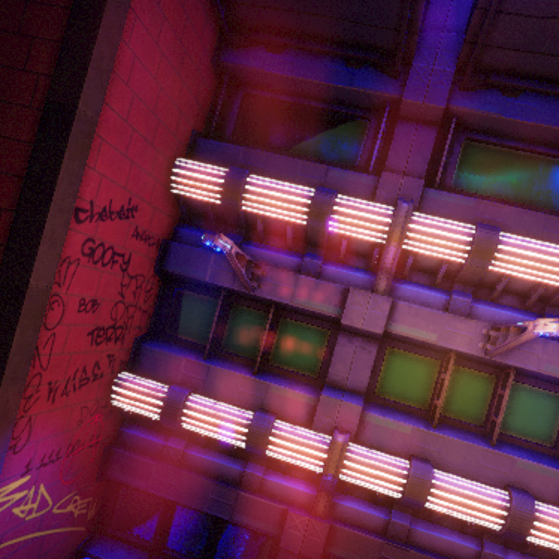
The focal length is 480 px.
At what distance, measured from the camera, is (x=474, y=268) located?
9.11 m

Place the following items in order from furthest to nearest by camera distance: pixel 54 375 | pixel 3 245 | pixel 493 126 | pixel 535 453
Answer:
pixel 493 126 > pixel 535 453 > pixel 54 375 > pixel 3 245

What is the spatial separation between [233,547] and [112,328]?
5593 mm

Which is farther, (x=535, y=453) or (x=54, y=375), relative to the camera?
(x=535, y=453)

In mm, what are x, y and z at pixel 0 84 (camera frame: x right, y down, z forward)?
(-4028, -2789, 7230)

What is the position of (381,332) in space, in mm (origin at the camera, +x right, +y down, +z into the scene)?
(2060, 1094, 9481)

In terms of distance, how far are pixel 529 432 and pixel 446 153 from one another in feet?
19.7

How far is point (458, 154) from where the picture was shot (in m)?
10.3

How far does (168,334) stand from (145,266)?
1870 millimetres

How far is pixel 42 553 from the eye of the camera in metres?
8.75

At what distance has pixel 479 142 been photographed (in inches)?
411

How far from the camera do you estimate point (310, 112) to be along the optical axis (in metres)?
11.2

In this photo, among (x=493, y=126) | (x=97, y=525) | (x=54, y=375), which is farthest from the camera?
(x=97, y=525)

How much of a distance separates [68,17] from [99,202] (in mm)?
2610

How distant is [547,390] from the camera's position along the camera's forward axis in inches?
378

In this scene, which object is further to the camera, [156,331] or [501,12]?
[156,331]

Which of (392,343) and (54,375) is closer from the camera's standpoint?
(54,375)

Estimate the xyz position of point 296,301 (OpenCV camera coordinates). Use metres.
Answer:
(0.37, 0.49, 9.98)

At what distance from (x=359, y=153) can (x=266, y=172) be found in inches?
85.1

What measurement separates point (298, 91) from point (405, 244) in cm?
431

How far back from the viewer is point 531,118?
9.62 meters

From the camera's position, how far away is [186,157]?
10.6 m

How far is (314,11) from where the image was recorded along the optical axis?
31.5ft
